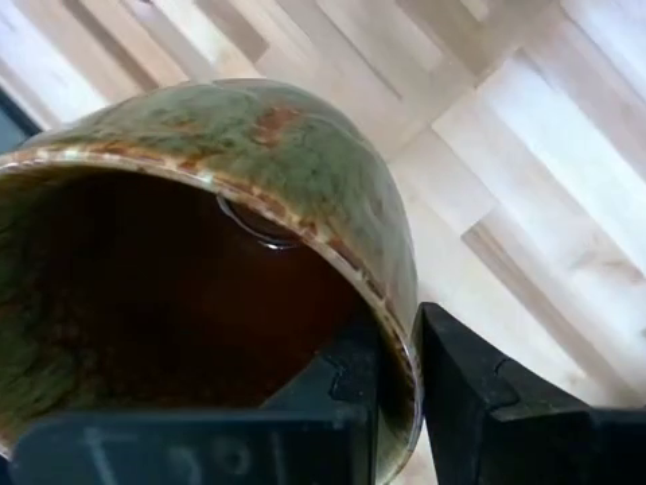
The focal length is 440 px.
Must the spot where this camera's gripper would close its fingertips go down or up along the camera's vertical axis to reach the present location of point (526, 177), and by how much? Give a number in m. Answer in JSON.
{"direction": "up", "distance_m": 0.071}

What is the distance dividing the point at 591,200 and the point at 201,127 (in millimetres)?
333

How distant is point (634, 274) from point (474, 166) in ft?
0.497

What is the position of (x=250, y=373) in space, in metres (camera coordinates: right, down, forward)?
(-0.024, 0.044, 0.149)

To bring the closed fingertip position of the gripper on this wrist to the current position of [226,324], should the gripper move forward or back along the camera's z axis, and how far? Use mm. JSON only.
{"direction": "forward", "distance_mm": 51}

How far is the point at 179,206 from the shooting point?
0.520 ft

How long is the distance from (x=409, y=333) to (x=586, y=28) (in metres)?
0.329

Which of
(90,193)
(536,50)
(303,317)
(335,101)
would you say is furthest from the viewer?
(335,101)

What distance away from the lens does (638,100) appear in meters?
0.298

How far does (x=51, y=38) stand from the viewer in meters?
0.455

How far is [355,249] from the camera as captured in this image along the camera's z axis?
2.93 inches

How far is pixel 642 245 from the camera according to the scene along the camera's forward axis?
1.038ft

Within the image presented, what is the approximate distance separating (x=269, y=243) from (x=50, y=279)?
0.070m

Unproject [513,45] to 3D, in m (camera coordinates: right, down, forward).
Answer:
(0.144, -0.149, 0.318)

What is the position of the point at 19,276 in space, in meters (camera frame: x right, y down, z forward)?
(-0.079, 0.009, 0.119)

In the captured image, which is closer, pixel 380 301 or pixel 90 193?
pixel 380 301

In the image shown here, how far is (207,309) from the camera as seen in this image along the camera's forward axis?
160 millimetres

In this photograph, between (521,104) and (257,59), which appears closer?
(521,104)

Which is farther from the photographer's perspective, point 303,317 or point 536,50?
point 536,50

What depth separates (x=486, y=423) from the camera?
5.9 centimetres

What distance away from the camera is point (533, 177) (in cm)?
33.3

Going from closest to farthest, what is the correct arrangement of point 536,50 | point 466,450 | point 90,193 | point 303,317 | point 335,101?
1. point 466,450
2. point 90,193
3. point 303,317
4. point 536,50
5. point 335,101

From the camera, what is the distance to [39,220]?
11.9 centimetres

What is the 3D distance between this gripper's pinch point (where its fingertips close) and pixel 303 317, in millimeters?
56

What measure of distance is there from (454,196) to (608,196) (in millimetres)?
117

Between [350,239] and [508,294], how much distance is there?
1.067 feet

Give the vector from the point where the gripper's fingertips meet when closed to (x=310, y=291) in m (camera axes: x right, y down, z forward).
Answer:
(-0.023, -0.001, 0.051)
